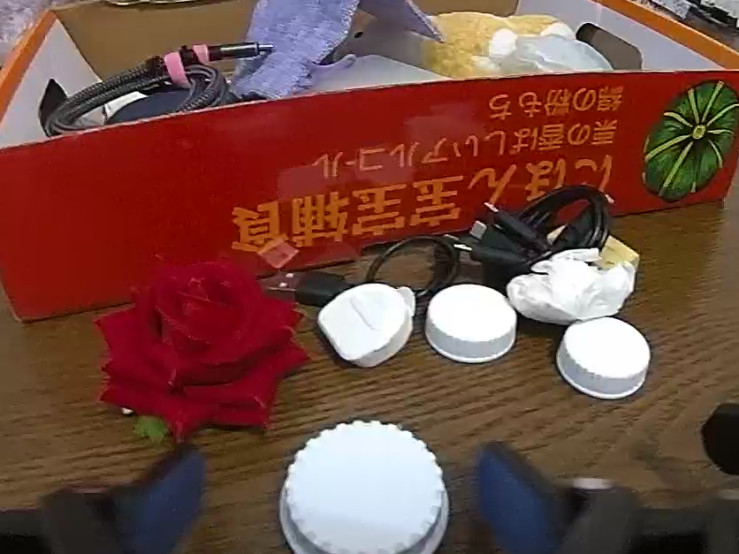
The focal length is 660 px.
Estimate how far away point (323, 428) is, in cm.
18.9
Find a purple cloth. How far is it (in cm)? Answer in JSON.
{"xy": [321, 27], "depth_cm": 29.5}
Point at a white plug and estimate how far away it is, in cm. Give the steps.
Pixel: (366, 324)
Edges: (334, 350), (410, 290)
Apparent size = √((410 − 334)² + (350 − 290)²) = 97 px
Physical size ≈ 3.2 cm
Depth = focal length × physical size / apparent size = 660 × 3.2 / 97 = 21.8 cm
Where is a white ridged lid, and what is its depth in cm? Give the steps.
Pixel: (363, 513)
Edges: (279, 504), (448, 504)
Apparent size = 448 − 279 = 169 px
Physical size ≈ 4.0 cm
Depth = focal length × physical size / apparent size = 660 × 4.0 / 169 = 15.6 cm
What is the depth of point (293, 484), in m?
0.151
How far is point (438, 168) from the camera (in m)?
0.232
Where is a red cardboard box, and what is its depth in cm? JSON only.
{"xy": [347, 178], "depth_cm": 22.5}
